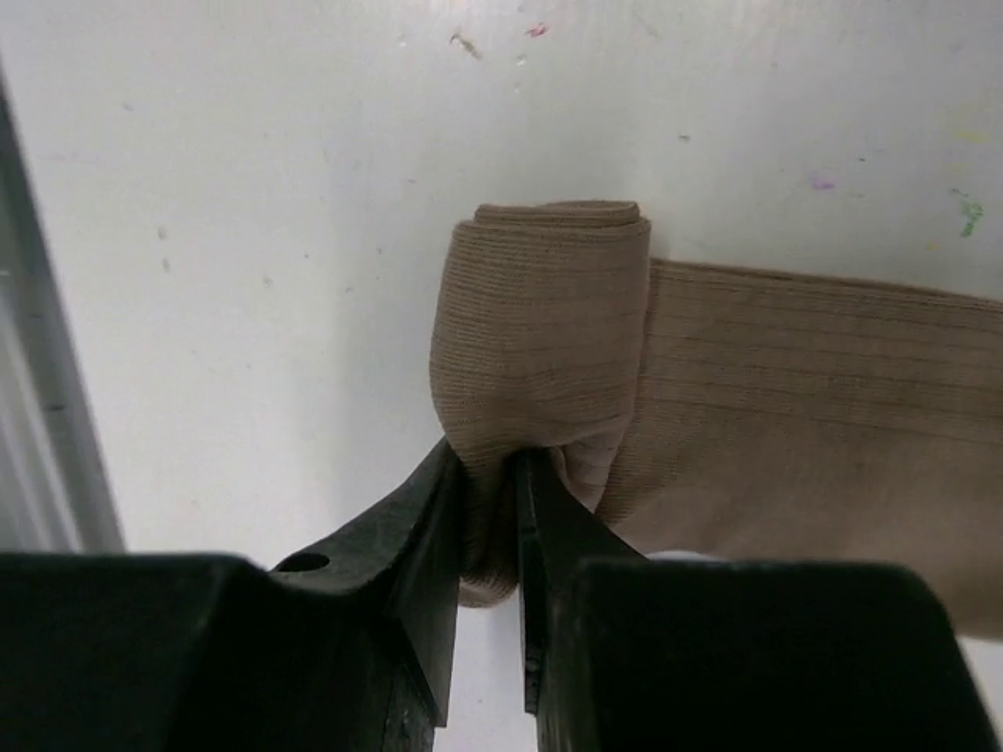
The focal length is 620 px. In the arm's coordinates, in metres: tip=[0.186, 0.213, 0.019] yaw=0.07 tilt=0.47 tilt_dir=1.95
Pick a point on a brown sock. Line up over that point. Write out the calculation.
Brown sock: at (768, 415)
Where the gripper would land: (492, 449)
Error right in the image: about 0.063 m
Error up in the image: about 0.011 m
Image right, in the arm's axes = (cos(yaw), sin(yaw)) = (cos(0.07), sin(0.07)) = (0.998, 0.070)
Image up, in the arm's axes = (-sin(yaw), cos(yaw)) = (-0.070, 0.998)
Move = error right * image right + error up * image up = 0.063 * (0.998, 0.070) + 0.011 * (-0.070, 0.998) = (0.062, 0.015) m
Goal = tip + move = (0.186, 0.213) + (0.062, 0.015) = (0.248, 0.228) m
Length of the move = sqrt(0.062^2 + 0.015^2) = 0.064 m
Lined up to begin with (within 0.02 m)? 0.064 >= 0.02, so no
